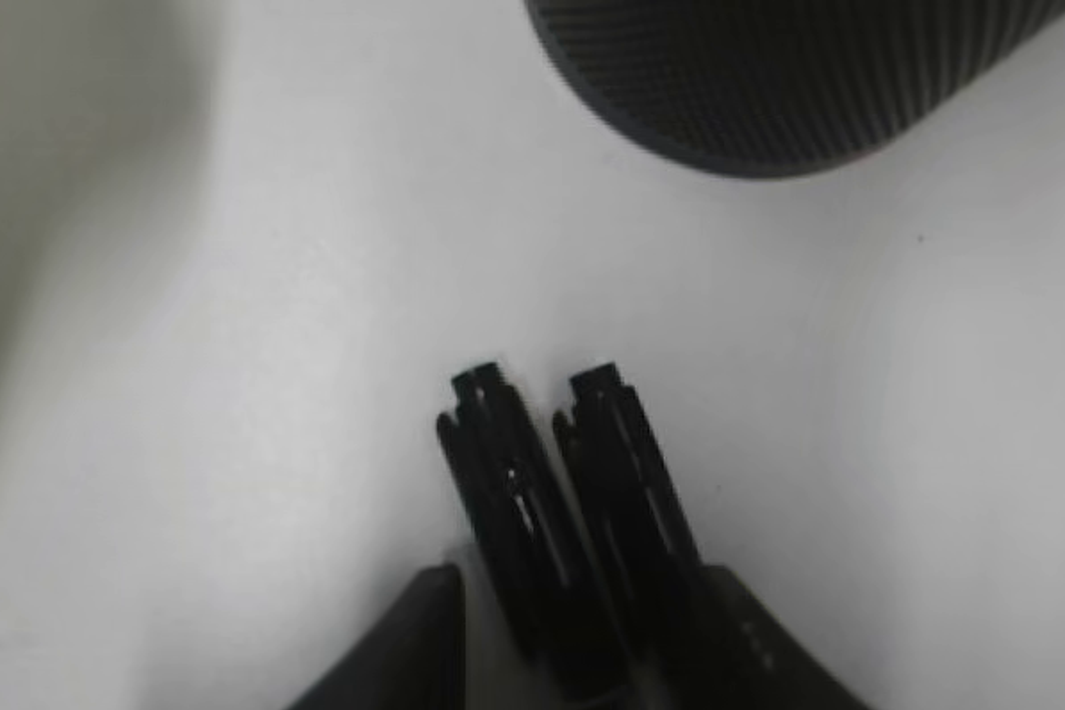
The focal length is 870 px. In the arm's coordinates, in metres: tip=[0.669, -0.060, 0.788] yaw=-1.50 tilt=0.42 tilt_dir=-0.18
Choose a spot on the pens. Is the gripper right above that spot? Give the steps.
Pens: at (518, 518)
Where the gripper would land: (572, 654)
Gap right in the picture ≈ -0.008 m
Gap up in the picture ≈ 0.019 m
Picture right, in the arm's axes = (cos(yaw), sin(yaw)) = (cos(-1.50), sin(-1.50)) = (0.071, -0.997)
Picture up, in the arm's axes = (-sin(yaw), cos(yaw)) = (0.997, 0.071)
Move = gap right × picture right + gap up × picture up = -0.008 × (0.071, -0.997) + 0.019 × (0.997, 0.071) = (0.018, 0.009) m
Goal = tip + move = (0.669, -0.060) + (0.018, 0.009) = (0.687, -0.051) m
Distance to move = √(0.018² + 0.009²) = 0.02012 m
Lined up (within 0.02 m)? 0.02012 ≥ 0.02, so no
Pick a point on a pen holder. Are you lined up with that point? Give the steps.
Pen holder: at (803, 72)
Where the gripper would land: (572, 654)
Gap right in the picture ≈ 0.024 m
Gap up in the picture ≈ 0.072 m
Picture right, in the arm's axes = (cos(yaw), sin(yaw)) = (cos(-1.50), sin(-1.50)) = (0.071, -0.997)
Picture up, in the arm's axes = (-sin(yaw), cos(yaw)) = (0.997, 0.071)
Move = gap right × picture right + gap up × picture up = 0.024 × (0.071, -0.997) + 0.072 × (0.997, 0.071) = (0.073, -0.019) m
Goal = tip + move = (0.669, -0.060) + (0.073, -0.019) = (0.742, -0.079) m
Distance to move = √(0.073² + (-0.019)²) = 0.075 m
Lined up (within 0.02 m)? 0.075 ≥ 0.02, so no
